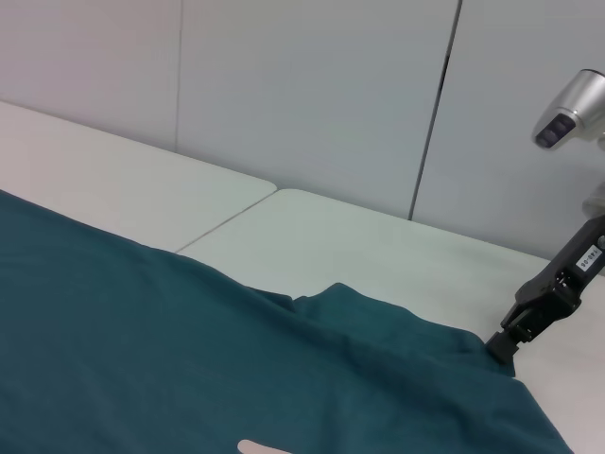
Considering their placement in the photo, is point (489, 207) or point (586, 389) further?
point (489, 207)

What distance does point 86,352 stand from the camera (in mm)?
436

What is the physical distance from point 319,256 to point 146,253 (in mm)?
191

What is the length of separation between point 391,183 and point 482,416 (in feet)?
1.440

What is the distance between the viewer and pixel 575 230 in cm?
73.2

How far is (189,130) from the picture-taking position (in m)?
0.905

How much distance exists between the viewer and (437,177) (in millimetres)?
780

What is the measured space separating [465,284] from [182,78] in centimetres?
51.9

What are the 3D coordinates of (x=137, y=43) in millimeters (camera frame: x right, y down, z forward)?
(-243, -286, 888)

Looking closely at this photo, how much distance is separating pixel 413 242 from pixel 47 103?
2.201 ft

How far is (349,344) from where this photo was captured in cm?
47.8

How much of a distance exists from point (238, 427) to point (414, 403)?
0.132 m

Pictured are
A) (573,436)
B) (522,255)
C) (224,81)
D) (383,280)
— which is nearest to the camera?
(573,436)

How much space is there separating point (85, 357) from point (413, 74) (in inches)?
20.86

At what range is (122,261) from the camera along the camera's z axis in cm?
56.7

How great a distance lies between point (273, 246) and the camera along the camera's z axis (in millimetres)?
659

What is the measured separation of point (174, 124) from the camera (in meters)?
0.912

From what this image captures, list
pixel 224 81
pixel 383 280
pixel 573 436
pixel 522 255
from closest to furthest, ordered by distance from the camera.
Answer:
pixel 573 436
pixel 383 280
pixel 522 255
pixel 224 81

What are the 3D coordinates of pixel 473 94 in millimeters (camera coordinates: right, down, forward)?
(221, -172, 726)

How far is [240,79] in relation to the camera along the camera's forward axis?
0.842 metres

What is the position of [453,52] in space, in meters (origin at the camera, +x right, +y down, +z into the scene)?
(0.194, -0.221, 0.719)

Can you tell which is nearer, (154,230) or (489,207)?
(154,230)
